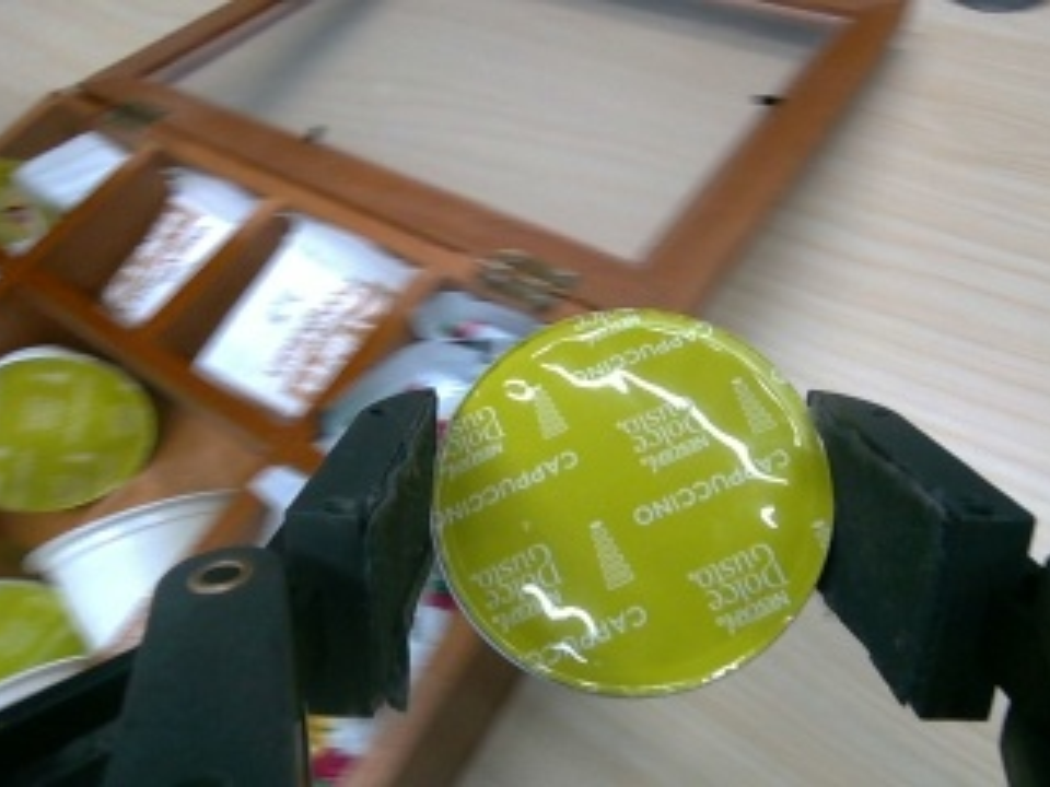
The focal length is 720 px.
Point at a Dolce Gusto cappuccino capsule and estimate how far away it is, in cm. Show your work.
Pixel: (631, 506)
Opposite edges: (434, 503), (831, 503)
Size in the image = 831 - 434 = 397 px
Real size: about 4.9 cm
Depth = focal length * real size / size in the image = 720 * 4.9 / 397 = 8.9 cm
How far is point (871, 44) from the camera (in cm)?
24.6
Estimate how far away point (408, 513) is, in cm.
8.0
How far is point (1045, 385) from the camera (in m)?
0.201
